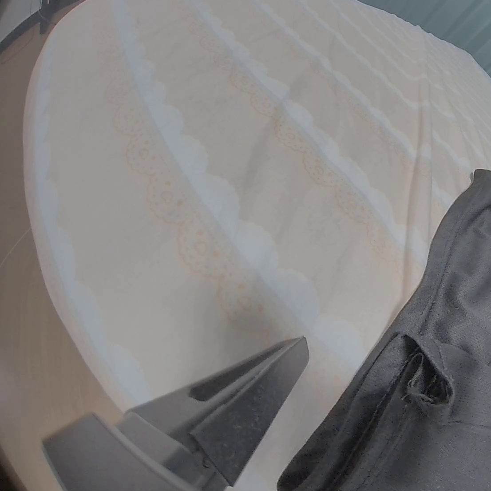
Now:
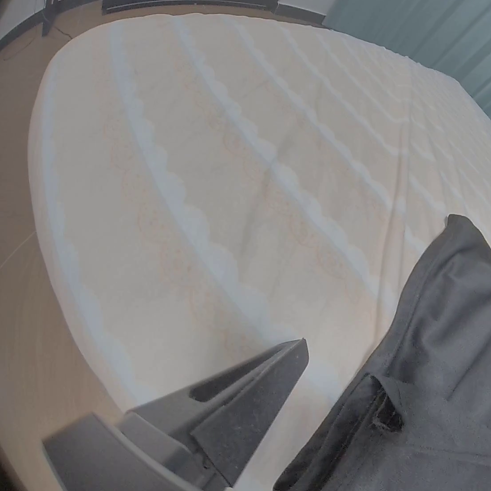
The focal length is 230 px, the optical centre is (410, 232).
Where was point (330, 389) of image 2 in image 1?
[351, 354]
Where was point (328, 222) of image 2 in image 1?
[347, 162]
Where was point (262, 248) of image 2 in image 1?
[270, 183]
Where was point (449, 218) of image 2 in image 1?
[476, 173]
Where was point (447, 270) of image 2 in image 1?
[477, 225]
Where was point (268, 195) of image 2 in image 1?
[279, 130]
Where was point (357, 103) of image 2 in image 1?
[371, 58]
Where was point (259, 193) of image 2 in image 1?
[269, 127]
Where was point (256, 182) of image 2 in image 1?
[265, 117]
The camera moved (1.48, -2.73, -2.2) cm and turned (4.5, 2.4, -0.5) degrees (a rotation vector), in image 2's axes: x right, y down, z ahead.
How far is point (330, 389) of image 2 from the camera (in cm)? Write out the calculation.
Same point in image 1: (351, 354)
Lens distortion: too large to triangulate
Depth by eye ≈ 11.4 cm
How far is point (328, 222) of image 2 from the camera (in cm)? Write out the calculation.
Same point in image 1: (347, 162)
Lens distortion: small
Corrected for the turn = (347, 162) rotated by (-4.5, -2.4, 0.5) degrees = (338, 180)
Disparity in y = 180 - 222 = -42 px
Pixels from centre = 180 - 232 = -52 px
Depth = (focal length × move down - pixels from centre × move ahead) / disparity = (230 × (-2.73) - (-52) × (-2.2)) / (-42) = (-627.9 - 114.4) / (-42) = -742.3 / (-42) = 17.7 cm
